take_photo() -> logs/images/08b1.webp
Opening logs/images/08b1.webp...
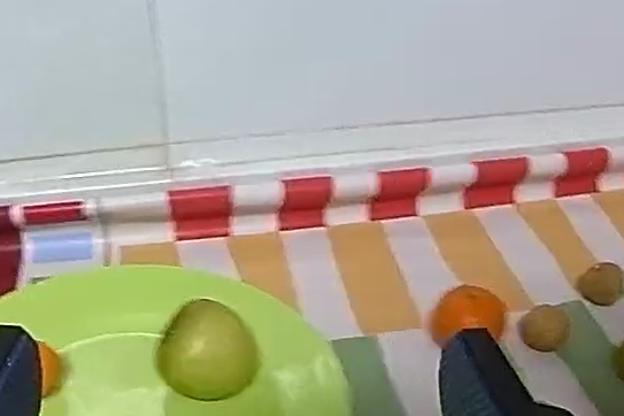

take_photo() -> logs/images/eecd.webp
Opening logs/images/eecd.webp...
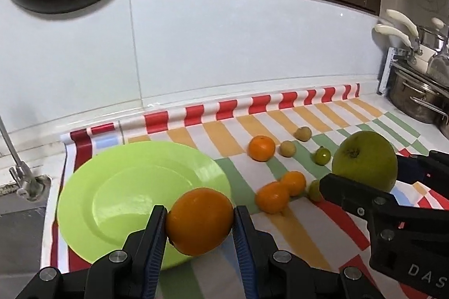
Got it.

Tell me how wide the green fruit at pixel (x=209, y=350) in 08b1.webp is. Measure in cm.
Roughly 5 cm.
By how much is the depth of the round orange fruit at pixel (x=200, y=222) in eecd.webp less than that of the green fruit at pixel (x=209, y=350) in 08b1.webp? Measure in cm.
23 cm.
